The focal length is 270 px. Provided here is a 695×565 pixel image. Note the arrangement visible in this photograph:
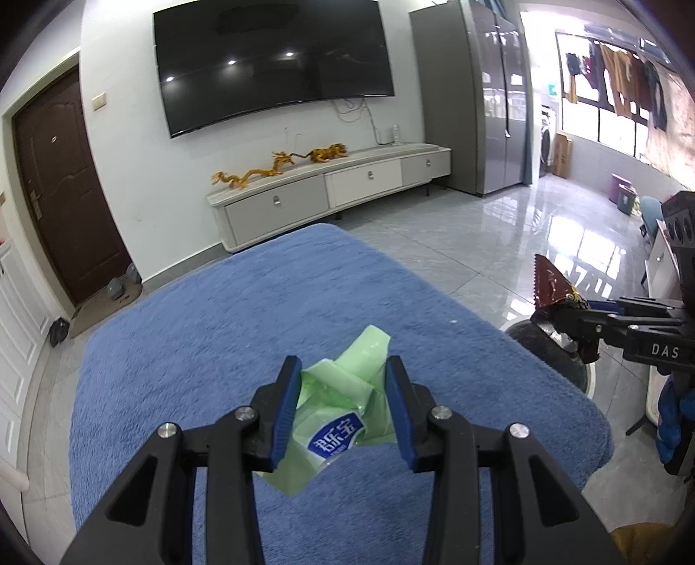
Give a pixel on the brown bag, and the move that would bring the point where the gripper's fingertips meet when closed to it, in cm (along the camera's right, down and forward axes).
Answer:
(549, 280), offset (14.5, -4.3, 1.6)

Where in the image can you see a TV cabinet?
(330, 191)

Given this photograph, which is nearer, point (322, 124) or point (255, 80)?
point (255, 80)

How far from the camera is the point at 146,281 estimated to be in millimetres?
1355

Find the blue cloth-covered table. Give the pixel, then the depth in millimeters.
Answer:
(217, 330), 334 millimeters

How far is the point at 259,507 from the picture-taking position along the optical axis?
0.158m

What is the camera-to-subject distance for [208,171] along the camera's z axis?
50.45 inches

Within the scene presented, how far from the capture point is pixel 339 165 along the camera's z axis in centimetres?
144.1

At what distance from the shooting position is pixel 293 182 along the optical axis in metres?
1.335

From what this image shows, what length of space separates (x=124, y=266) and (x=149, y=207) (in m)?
0.827

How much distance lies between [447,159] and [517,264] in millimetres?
1205

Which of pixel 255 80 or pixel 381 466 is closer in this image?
pixel 381 466

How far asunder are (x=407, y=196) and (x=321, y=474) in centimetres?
207.4

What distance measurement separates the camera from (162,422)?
22.3cm

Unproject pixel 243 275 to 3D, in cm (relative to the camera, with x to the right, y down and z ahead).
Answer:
(-17.0, -2.9, 43.3)

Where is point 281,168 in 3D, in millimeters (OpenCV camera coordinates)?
(-367, -738, 1434)

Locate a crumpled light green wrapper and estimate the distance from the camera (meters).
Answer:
(343, 391), 0.106 meters

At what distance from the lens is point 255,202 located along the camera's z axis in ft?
4.168

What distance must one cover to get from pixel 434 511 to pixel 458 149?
2.312 meters

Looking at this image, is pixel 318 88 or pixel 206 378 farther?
pixel 318 88

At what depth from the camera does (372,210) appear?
180.9 centimetres
